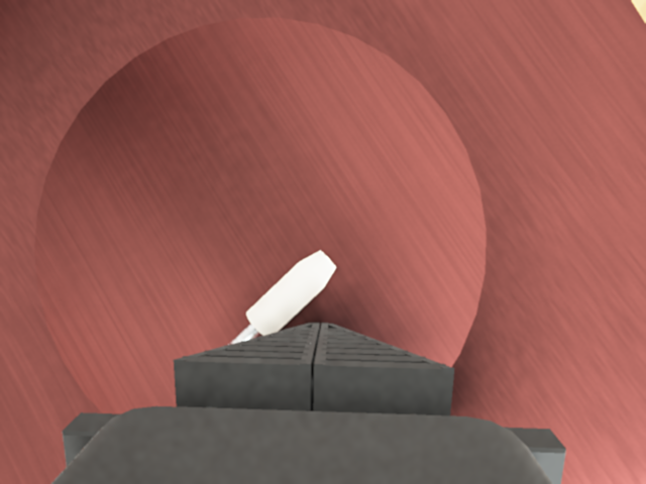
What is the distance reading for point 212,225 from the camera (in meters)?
0.125

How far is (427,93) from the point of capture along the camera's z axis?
121mm

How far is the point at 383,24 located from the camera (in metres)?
0.121

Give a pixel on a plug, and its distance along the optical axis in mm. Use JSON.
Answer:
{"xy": [288, 296], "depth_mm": 111}

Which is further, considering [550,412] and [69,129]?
[69,129]

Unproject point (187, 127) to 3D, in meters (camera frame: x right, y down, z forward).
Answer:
(-0.045, -0.038, 0.127)

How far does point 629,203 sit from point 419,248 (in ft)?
0.188

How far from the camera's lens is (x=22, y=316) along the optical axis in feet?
0.419

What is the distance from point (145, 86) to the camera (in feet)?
0.424

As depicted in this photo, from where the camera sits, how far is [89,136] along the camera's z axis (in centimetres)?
13.0

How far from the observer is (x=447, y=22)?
0.116 metres

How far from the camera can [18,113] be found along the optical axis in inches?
5.04

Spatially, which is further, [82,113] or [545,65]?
[82,113]

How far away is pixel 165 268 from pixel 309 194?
0.053 meters

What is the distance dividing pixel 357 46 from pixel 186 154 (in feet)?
0.215

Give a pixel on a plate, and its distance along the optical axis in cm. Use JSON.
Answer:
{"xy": [346, 156], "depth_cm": 12.2}

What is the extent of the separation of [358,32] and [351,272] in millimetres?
76

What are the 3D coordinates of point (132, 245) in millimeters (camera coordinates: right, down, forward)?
(-63, 1, 127)
